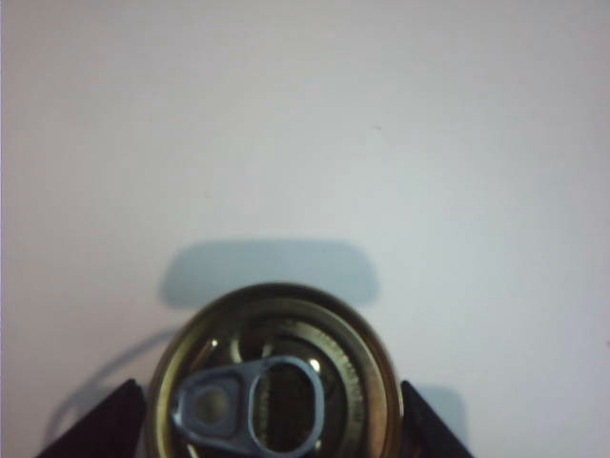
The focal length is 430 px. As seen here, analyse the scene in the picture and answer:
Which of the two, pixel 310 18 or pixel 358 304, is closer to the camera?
pixel 358 304

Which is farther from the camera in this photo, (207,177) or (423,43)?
(423,43)

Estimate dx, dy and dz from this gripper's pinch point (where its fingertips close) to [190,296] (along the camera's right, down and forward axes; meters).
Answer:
(-0.039, -0.010, 0.078)

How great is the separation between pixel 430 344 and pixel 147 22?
207 millimetres

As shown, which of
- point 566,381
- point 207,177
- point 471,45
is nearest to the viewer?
point 566,381

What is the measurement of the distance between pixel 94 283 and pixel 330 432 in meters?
0.128

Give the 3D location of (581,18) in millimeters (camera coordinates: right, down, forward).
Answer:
(142, -110, 227)

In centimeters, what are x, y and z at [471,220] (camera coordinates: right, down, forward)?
(6.9, -0.3, 18.6)

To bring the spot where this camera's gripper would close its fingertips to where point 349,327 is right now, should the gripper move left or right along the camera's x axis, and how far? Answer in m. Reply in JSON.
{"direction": "right", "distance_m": 0.017}

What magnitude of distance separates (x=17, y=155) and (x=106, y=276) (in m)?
0.075

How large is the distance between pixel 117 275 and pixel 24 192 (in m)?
0.059

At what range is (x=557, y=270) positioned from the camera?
0.178 meters

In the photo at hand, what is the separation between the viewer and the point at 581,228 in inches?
7.27

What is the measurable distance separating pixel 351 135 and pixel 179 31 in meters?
0.105

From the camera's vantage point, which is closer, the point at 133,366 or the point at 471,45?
the point at 133,366

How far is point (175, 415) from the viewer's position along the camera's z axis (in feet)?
0.293

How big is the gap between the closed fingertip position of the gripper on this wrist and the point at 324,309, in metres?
0.022

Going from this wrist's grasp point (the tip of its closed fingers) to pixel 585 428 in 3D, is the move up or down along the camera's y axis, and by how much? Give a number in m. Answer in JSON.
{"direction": "down", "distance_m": 0.036}

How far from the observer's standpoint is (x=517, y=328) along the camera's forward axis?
17.0 centimetres

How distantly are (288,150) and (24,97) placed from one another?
130 millimetres

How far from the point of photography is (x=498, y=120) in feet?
0.669

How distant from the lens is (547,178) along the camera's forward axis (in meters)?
0.193

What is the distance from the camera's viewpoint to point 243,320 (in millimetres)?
95

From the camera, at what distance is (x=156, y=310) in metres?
0.172

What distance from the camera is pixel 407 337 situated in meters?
0.168

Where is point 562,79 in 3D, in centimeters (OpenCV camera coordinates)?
(12.3, -7.2, 21.2)

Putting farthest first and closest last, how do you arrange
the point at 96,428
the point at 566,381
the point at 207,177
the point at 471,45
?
the point at 471,45
the point at 207,177
the point at 566,381
the point at 96,428
